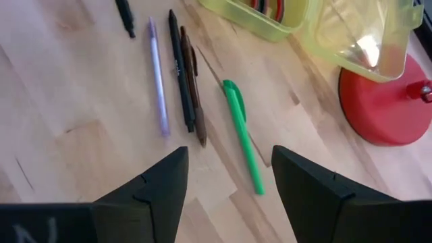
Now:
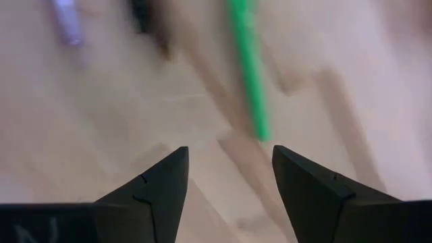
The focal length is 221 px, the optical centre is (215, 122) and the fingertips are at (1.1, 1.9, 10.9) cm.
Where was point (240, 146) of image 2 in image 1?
[243, 201]
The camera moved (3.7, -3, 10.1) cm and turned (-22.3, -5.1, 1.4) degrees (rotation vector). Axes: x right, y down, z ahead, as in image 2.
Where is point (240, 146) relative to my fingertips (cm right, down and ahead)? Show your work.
Same point in image 1: (243, 201)
Lens distortion: small
With the camera's turn undone = (243, 201) rotated by (22.3, 5.1, -1.4) degrees = (262, 111)
Parallax in y = 111 − 146 = -35 px
Pixels from centre = 111 − 122 = -11 px
Depth = (focal length × move down − pixels from centre × move ahead) ÷ parallax = (221 × (-3) − (-11) × 10.1) ÷ (-35) = (-663 − (-111.1)) ÷ (-35) = -551.9 ÷ (-35) = 15.8 cm
Right of the camera = (x − centre x) × depth ÷ focal length = (240 − 215) × 15.8 ÷ 221 = 1.8 cm
Down from the camera = (y − centre y) × depth ÷ focal length = (146 − 122) × 15.8 ÷ 221 = 1.7 cm
From the fingertips = (right, down, depth) − fingertips = (1.8, 1.7, 15.8) − (1.1, 1.9, 10.9) = (0.7, -0.2, 4.9) cm
Between the fingers? no
